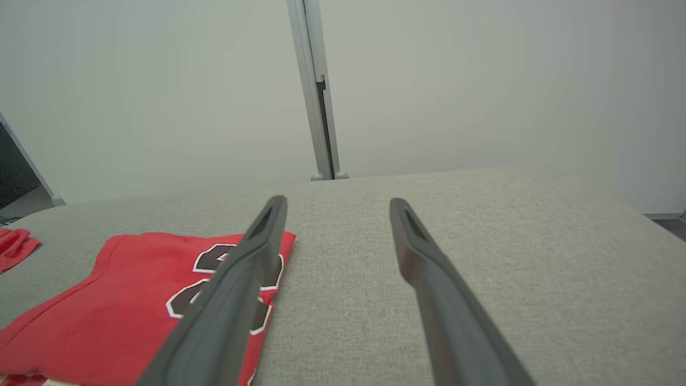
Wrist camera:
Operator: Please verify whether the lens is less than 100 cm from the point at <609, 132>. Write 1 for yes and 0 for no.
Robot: 1
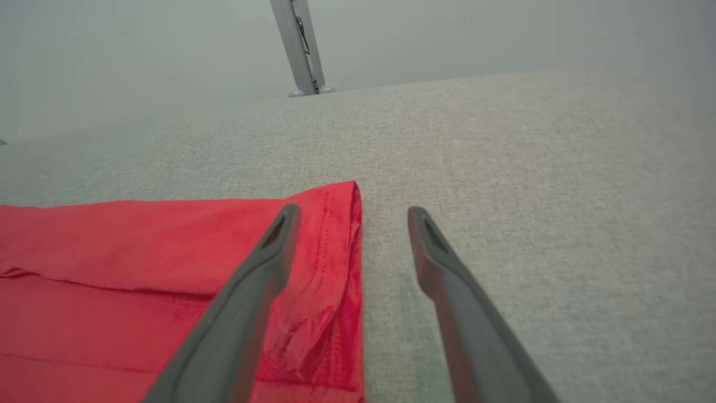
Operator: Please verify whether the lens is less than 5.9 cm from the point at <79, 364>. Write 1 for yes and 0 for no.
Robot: 0
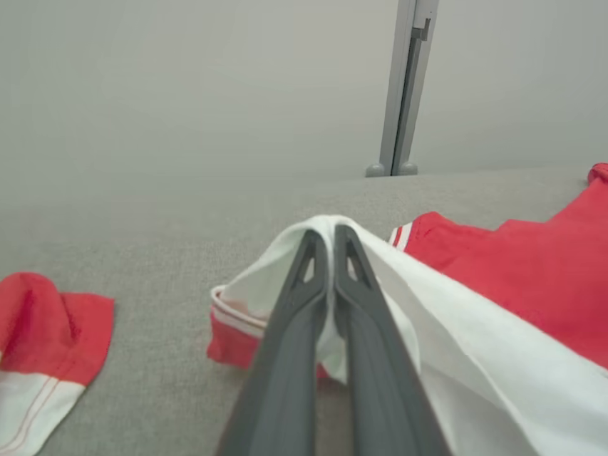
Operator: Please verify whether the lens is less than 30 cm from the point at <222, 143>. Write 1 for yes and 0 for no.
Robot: 0
